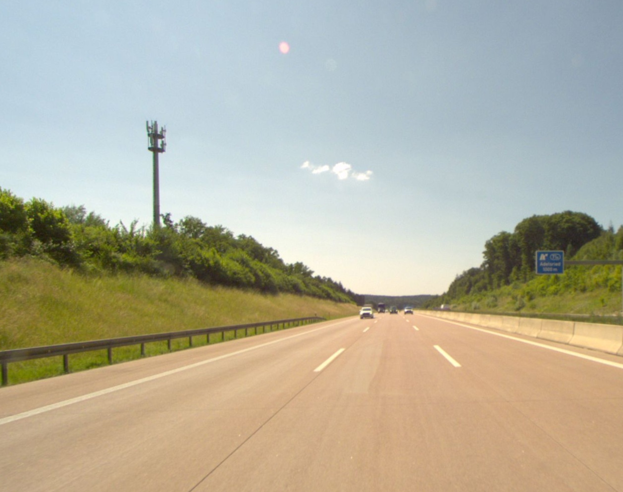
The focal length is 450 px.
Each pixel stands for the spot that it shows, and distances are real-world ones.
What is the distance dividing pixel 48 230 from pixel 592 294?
74919 millimetres

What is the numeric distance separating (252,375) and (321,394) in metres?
3.62

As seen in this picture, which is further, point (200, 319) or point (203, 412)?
point (200, 319)

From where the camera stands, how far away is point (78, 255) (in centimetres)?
3207

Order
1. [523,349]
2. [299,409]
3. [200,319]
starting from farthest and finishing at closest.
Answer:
1. [200,319]
2. [523,349]
3. [299,409]

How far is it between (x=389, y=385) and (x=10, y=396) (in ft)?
26.4

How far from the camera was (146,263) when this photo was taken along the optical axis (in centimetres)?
3962

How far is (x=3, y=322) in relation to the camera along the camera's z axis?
17.0 metres

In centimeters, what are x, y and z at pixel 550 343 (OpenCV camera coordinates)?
(932, 369, 1593)

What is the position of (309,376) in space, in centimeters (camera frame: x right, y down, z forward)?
(2, 321, 1097)

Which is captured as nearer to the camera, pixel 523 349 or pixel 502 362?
pixel 502 362

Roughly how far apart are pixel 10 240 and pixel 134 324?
8334mm

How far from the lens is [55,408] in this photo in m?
8.89

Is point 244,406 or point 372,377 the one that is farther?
point 372,377

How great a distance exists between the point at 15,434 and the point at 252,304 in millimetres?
43457

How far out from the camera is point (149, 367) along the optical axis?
14.8 meters

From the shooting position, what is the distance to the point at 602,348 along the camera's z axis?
11842 millimetres

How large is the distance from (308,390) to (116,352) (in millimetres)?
12980

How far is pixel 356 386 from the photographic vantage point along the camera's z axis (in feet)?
29.9

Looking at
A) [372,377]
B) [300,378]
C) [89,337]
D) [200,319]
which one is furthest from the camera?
[200,319]

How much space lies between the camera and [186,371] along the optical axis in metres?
13.2

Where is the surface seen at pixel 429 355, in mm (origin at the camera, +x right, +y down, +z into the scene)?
(3869, 3530, 13840)

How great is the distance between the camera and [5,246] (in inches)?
1049
